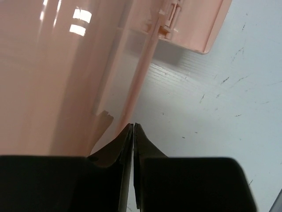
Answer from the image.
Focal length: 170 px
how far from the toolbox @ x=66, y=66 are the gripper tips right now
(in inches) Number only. 6.9
